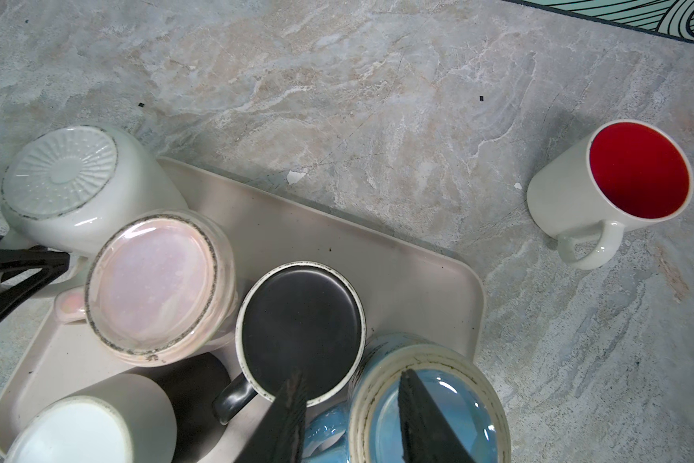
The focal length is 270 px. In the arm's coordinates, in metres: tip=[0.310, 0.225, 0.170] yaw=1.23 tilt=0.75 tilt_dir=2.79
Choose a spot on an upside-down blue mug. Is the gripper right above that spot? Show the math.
Upside-down blue mug: pixel (465, 412)
Where the gripper would land: (347, 357)
Gap right in the picture ≈ 0.062 m
Gap up in the picture ≈ -0.022 m
Picture right, in the arm's axes = (cos(yaw), sin(yaw)) = (cos(1.23), sin(1.23)) = (0.334, 0.942)
Picture up, in the arm's axes = (-sin(yaw), cos(yaw)) = (-0.942, 0.334)
Move = gap right × picture right + gap up × picture up = 0.062 × (0.334, 0.942) + (-0.022) × (-0.942, 0.334) = (0.041, 0.051) m
New position = tip + move = (0.310, 0.225) + (0.041, 0.051) = (0.351, 0.276) m
Distance to move = √(0.041² + 0.051²) = 0.065 m
Lined up (within 0.02 m)? 0.065 ≥ 0.02, so no
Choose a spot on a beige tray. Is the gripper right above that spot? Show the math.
Beige tray: pixel (393, 263)
Where the gripper would land: (347, 357)
Gap right in the picture ≈ 0.048 m
Gap up in the picture ≈ 0.074 m
Picture right, in the arm's axes = (cos(yaw), sin(yaw)) = (cos(1.23), sin(1.23)) = (0.334, 0.942)
Picture up, in the arm's axes = (-sin(yaw), cos(yaw)) = (-0.942, 0.334)
Move = gap right × picture right + gap up × picture up = 0.048 × (0.334, 0.942) + 0.074 × (-0.942, 0.334) = (-0.054, 0.070) m
New position = tip + move = (0.310, 0.225) + (-0.054, 0.070) = (0.256, 0.295) m
Distance to move = √((-0.054)² + 0.070²) = 0.088 m
Lined up (within 0.02 m)? 0.088 ≥ 0.02, so no
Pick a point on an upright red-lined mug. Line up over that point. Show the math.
Upright red-lined mug: pixel (617, 184)
Where the gripper would land: (347, 357)
Gap right in the picture ≈ 0.265 m
Gap up in the picture ≈ 0.143 m
Picture right, in the arm's axes = (cos(yaw), sin(yaw)) = (cos(1.23), sin(1.23)) = (0.334, 0.942)
Picture up, in the arm's axes = (-sin(yaw), cos(yaw)) = (-0.942, 0.334)
Move = gap right × picture right + gap up × picture up = 0.265 × (0.334, 0.942) + 0.143 × (-0.942, 0.334) = (-0.046, 0.297) m
New position = tip + move = (0.310, 0.225) + (-0.046, 0.297) = (0.264, 0.522) m
Distance to move = √((-0.046)² + 0.297²) = 0.301 m
Lined up already (within 0.02 m)? 0.301 ≥ 0.02, so no
